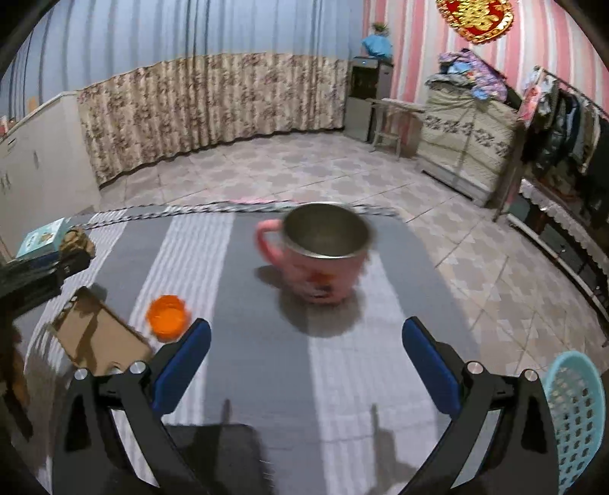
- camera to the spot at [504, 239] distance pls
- Approx. 1.171 meters.
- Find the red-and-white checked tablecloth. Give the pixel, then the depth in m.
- I'd need a view that shows the red-and-white checked tablecloth, and this one doesn't.
